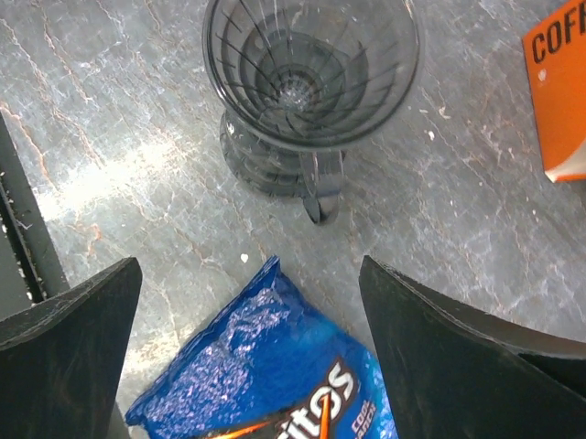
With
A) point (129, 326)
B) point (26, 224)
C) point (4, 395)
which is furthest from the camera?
point (26, 224)

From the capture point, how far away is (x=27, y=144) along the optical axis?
12.91 inches

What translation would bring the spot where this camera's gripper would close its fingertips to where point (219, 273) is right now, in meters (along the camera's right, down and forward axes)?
(-0.048, 0.030, 0.194)

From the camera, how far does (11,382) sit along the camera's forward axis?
6.5 centimetres

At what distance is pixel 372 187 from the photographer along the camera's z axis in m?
0.364

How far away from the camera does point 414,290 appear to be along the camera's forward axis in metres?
0.110

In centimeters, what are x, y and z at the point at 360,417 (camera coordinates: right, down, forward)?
(5.2, 15.7, 31.6)

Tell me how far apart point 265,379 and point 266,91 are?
0.677 ft

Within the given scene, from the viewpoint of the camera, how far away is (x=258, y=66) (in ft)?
0.732

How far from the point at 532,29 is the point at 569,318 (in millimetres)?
263

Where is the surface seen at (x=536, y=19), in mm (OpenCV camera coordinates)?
(228, -189, 394)

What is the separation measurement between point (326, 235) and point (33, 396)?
0.295m

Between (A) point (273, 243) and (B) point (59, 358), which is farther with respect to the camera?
(A) point (273, 243)

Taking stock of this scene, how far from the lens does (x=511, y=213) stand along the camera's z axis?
37.9 cm

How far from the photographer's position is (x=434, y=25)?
0.381 metres

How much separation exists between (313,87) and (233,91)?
0.220 feet

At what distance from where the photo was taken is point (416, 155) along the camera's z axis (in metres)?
0.371

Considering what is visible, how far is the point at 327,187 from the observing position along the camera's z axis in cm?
20.0

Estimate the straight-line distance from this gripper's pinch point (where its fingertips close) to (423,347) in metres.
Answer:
0.070

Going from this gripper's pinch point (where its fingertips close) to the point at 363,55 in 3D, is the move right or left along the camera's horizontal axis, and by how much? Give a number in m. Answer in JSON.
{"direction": "right", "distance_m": 0.054}

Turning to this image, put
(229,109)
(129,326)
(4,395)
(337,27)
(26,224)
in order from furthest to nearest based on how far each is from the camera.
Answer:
(26,224)
(337,27)
(229,109)
(129,326)
(4,395)

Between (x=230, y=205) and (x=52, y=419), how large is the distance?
0.896ft

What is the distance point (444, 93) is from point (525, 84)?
78 millimetres

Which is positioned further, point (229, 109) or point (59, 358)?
point (229, 109)

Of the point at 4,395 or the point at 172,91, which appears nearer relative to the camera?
the point at 4,395

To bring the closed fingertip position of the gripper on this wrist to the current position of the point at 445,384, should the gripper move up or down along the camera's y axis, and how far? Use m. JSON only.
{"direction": "down", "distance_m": 0.018}

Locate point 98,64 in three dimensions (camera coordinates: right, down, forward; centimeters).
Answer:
(-17.6, -14.1, 34.0)
